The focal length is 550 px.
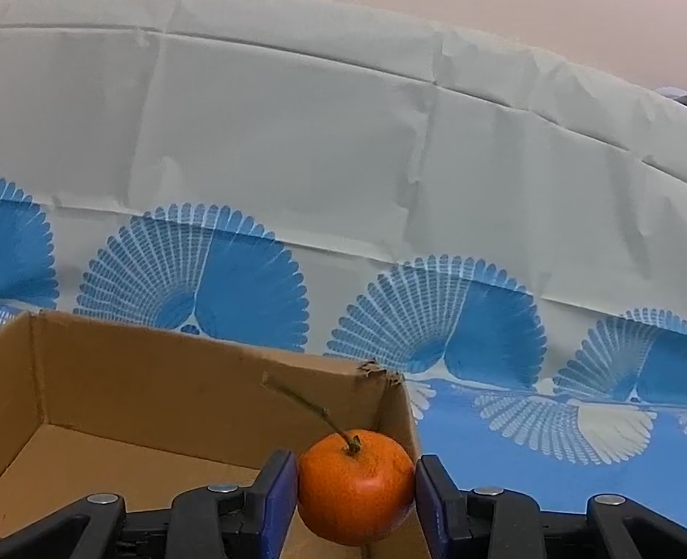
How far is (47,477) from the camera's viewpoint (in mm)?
335

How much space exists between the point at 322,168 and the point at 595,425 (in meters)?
0.435

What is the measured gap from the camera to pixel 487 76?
0.618 metres

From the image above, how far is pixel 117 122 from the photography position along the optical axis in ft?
1.878

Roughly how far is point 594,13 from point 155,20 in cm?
63.8

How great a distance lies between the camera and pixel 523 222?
0.632 metres

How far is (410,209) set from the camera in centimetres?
62.2

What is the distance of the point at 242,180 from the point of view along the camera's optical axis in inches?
23.49

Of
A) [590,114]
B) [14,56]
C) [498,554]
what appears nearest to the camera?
[498,554]

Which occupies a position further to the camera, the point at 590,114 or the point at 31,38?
the point at 590,114

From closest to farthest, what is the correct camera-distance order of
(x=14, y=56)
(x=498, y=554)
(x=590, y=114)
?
(x=498, y=554) → (x=14, y=56) → (x=590, y=114)

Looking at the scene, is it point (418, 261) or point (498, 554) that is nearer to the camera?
point (498, 554)

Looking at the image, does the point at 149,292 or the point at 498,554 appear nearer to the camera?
the point at 498,554

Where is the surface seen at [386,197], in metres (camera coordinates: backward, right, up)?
(-0.618, 0.049, 0.093)

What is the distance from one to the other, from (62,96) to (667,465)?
81.8 centimetres

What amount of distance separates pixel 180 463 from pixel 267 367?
0.107 m

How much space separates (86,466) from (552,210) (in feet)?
1.872

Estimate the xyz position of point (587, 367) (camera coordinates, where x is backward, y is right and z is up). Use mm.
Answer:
(-660, 319, -110)

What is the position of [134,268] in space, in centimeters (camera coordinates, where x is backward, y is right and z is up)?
(-58.6, -23.5, 1.6)

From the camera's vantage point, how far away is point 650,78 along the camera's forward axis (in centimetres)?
75.3

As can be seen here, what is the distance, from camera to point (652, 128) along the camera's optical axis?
64.8 centimetres

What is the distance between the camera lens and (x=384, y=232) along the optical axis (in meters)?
0.621
